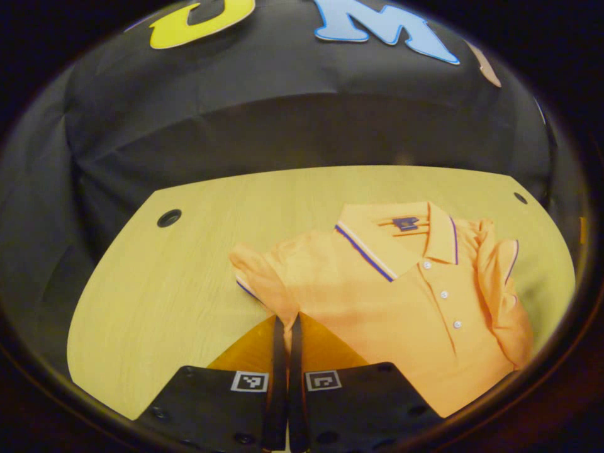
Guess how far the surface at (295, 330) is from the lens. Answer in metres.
0.113m
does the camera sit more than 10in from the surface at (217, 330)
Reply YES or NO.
NO
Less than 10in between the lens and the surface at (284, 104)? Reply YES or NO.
NO
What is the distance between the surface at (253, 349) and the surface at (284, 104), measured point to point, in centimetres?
45.2cm
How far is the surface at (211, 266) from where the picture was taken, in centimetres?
22.3cm
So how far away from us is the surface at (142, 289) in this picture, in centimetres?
19.1cm
